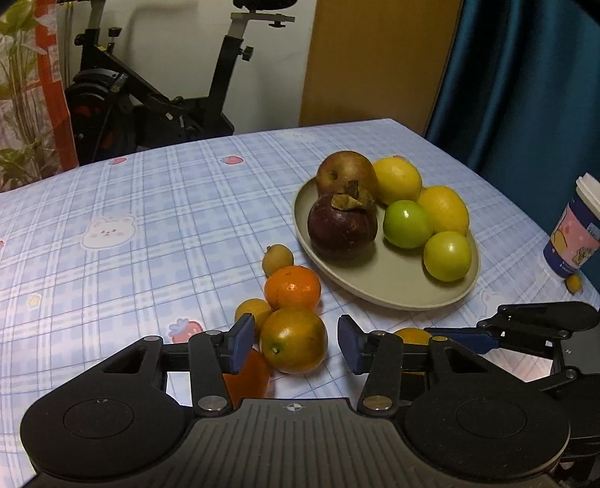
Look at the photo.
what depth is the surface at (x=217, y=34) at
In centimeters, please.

It's roughly 86.0cm from the lens.

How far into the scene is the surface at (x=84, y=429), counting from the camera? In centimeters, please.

It's 3.9cm away.

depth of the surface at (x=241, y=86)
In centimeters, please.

Estimated at 104.5cm.

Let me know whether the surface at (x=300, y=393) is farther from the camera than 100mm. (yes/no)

yes

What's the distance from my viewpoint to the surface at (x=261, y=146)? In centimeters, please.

I'd estimate 39.0cm.

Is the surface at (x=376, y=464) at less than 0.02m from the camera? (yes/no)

no

